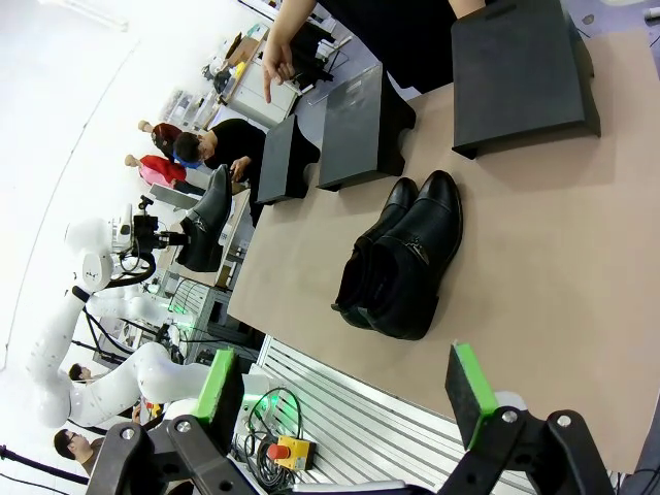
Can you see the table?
Yes
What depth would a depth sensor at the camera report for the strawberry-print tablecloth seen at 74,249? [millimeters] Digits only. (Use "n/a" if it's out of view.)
n/a
